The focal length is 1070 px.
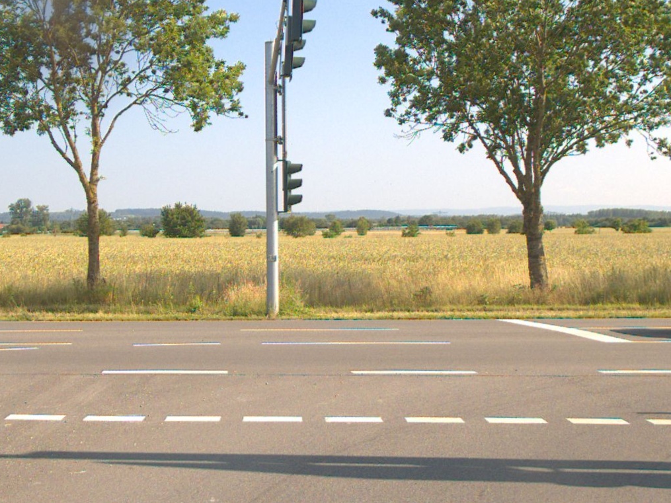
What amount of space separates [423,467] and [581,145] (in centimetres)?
3291

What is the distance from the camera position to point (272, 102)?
24881 mm

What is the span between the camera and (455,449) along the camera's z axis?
809 cm

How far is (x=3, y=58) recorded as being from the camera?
31.8 meters

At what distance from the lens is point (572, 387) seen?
1151cm

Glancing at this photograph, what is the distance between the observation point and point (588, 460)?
7.56 metres

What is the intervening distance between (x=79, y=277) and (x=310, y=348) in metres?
23.6

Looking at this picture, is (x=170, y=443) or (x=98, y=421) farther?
(x=98, y=421)

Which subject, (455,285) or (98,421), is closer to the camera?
(98,421)

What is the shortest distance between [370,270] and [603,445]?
32.3 meters

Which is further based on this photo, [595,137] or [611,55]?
[595,137]

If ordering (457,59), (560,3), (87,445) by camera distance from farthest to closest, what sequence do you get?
1. (560,3)
2. (457,59)
3. (87,445)

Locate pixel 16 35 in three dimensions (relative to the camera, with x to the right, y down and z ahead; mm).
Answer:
(-9782, -6320, 32055)

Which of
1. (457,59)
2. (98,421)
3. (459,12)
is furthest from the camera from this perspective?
(457,59)

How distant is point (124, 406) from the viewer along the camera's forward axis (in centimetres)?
989

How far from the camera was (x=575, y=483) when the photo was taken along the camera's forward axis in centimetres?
690

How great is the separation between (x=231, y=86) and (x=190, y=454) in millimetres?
28925

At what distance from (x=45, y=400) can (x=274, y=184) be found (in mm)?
15210

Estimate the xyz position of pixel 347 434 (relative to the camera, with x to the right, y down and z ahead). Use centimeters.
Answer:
(9, 137, 844)

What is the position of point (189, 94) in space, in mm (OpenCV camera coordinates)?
(-4534, -4639, 32820)

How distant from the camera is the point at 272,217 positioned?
81.7 ft

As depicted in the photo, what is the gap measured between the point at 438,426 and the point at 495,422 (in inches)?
21.8

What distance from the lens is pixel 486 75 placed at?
101 feet
